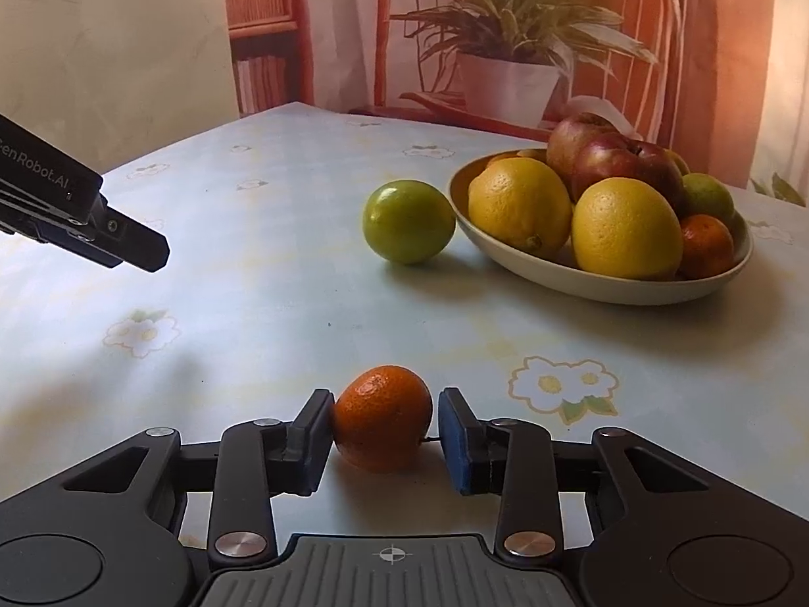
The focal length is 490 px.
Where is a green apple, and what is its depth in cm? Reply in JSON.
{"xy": [409, 220], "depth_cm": 24.9}
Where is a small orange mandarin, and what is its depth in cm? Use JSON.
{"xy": [383, 426], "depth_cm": 12.4}
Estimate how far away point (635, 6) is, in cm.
43.8
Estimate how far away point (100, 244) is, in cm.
18.7
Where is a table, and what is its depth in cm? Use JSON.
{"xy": [279, 324], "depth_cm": 23.3}
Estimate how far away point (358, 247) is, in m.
0.29
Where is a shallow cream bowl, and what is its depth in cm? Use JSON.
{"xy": [606, 286], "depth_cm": 20.4}
